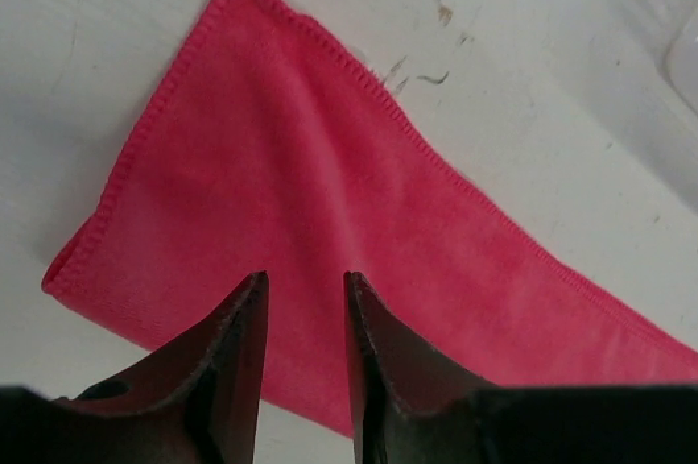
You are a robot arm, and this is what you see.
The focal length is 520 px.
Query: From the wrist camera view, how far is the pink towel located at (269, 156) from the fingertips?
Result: About 72mm straight-line.
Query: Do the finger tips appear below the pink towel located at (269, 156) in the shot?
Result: Yes.
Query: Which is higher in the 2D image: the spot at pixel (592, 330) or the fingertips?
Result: The fingertips are higher in the 2D image.
